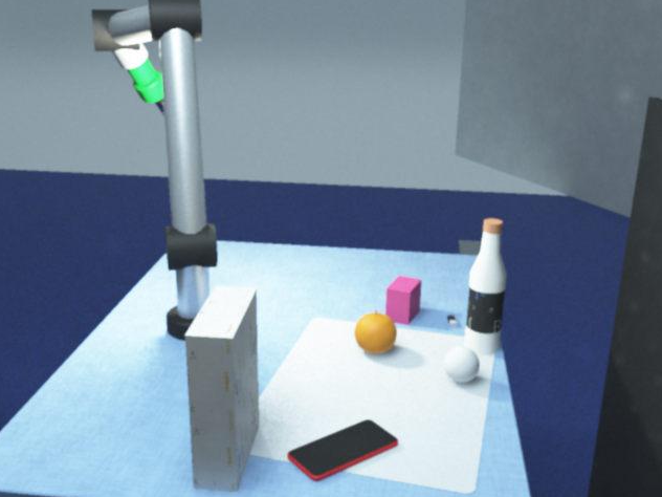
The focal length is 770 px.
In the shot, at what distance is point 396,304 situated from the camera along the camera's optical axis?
142.6 centimetres

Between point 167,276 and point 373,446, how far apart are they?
742 millimetres

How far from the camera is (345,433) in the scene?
108.1 cm

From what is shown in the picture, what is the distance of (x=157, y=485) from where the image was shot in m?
0.981

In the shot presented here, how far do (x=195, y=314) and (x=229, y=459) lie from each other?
0.445 m

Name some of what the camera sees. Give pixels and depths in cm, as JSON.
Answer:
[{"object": "ball", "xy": [461, 364], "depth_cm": 120.5}, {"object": "bottle", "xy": [486, 294], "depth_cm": 128.6}, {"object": "phone", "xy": [341, 450], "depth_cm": 104.3}, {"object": "box", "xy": [223, 387], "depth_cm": 91.9}]

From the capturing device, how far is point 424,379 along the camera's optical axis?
4.080 ft

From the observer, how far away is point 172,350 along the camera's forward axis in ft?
4.340

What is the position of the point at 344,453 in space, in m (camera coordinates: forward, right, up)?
(1.037, 0.018, -0.275)

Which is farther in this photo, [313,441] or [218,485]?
[313,441]

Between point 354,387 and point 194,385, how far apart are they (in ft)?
1.180

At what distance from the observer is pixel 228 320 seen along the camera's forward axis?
3.078 feet

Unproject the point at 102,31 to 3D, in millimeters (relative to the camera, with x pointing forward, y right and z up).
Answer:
(1425, -425, 401)

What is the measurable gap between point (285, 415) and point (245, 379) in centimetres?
17.4

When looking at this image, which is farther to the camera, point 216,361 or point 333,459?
point 333,459

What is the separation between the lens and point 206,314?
0.954m

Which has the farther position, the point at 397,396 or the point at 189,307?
the point at 189,307

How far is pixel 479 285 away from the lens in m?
1.287
